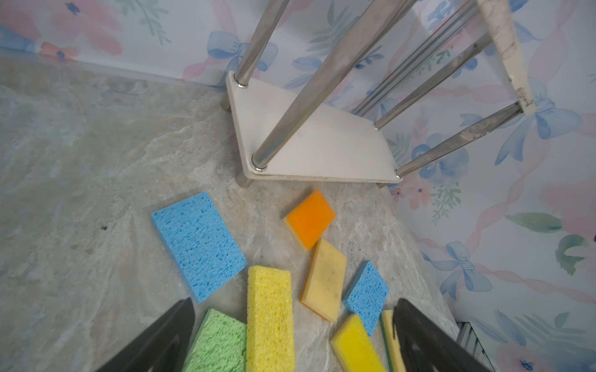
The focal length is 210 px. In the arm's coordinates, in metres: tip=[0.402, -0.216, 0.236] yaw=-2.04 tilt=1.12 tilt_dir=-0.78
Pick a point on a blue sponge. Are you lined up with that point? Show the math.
Blue sponge: pixel (197, 245)
Where the gripper would land if it went straight down: (191, 326)
Error right in the image ≈ -0.017 m (measured in the arm's xy plane; from this camera angle, the point appears right of the landing spot)
Error up in the image ≈ 0.084 m
Image right, in the arm's axes = (cos(yaw), sin(yaw)) = (cos(-2.04), sin(-2.04)) = (-0.452, -0.892)
Image up, in the arm's axes = (-sin(yaw), cos(yaw)) = (0.892, -0.452)
Move = error right × image right + error up × image up = -0.017 × (-0.452, -0.892) + 0.084 × (0.892, -0.452) = (0.083, -0.023) m
New position = tip + move = (0.402, -0.216) + (0.083, -0.023) = (0.485, -0.239) m
Length of the move = √(0.083² + (-0.023)²) = 0.086 m
Lined up (within 0.02 m)? 0.086 ≥ 0.02, so no
